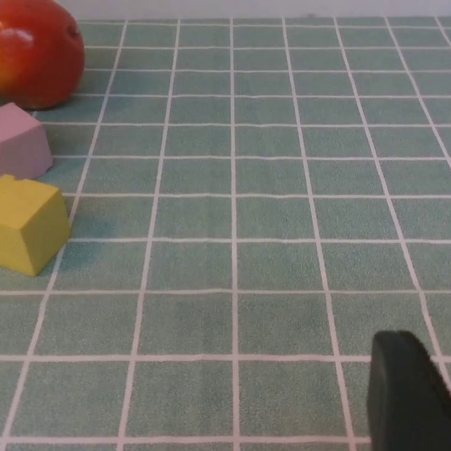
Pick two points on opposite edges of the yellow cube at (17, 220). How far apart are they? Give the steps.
Real size ≈ 4.9 cm
Endpoints: (4, 266), (30, 180)
Apparent size = √((30 - 4)² + (266 - 180)²) = 90 px
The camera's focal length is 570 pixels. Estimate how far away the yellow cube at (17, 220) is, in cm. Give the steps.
Distance from the camera = focal length · real size / apparent size = 570 · 4.9 / 90 = 31.0 cm
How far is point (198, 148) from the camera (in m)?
0.394
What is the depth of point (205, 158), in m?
0.385
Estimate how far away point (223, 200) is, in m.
0.354
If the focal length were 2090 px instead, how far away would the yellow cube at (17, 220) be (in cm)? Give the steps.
Distance from the camera = focal length · real size / apparent size = 2090 · 4.9 / 90 = 113.8 cm
